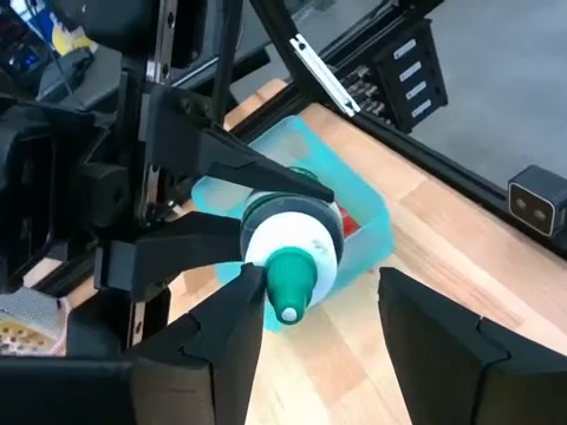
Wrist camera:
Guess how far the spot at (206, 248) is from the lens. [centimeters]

16.8 cm

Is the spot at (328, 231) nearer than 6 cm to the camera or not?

nope

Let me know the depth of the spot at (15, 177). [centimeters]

11.0 cm

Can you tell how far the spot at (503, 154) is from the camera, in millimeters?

1407 mm

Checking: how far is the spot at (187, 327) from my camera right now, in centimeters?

6.8 cm

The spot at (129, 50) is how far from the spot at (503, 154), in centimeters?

153.9 cm

